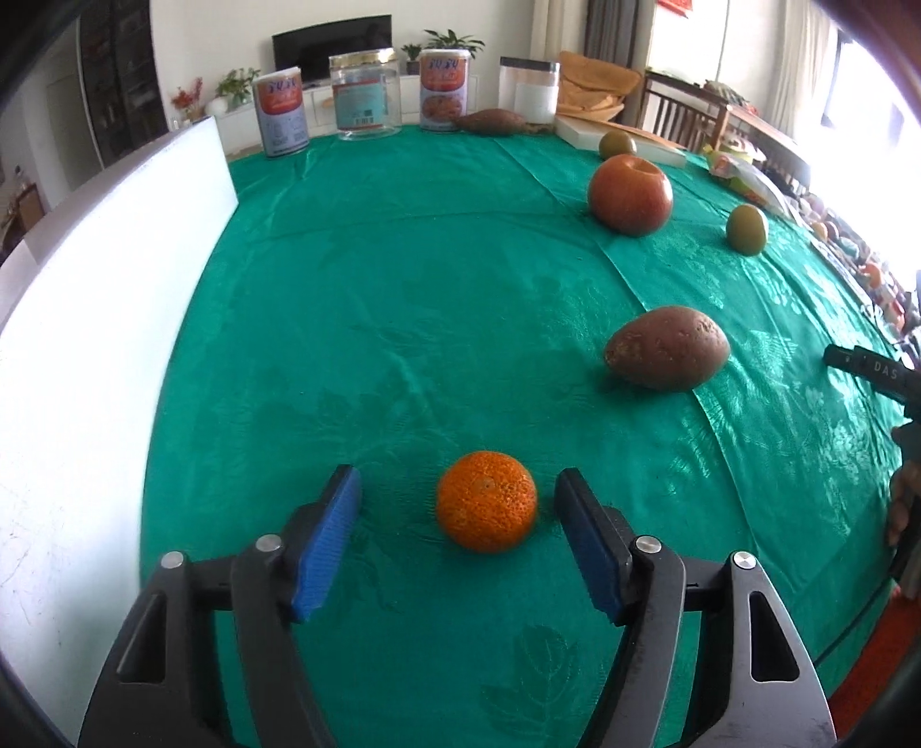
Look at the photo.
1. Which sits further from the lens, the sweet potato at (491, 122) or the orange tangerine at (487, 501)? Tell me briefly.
The sweet potato lies farther out.
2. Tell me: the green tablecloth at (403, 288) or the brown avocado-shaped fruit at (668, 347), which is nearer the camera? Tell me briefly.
Should be the brown avocado-shaped fruit.
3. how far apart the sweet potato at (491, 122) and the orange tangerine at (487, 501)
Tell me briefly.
About 44.5 cm, straight-line.
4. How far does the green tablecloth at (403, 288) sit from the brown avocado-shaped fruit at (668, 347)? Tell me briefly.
It comes to 13.3 cm.
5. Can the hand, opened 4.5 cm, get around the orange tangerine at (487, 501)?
Yes
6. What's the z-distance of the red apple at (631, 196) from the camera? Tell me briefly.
Approximately 20.2 cm.
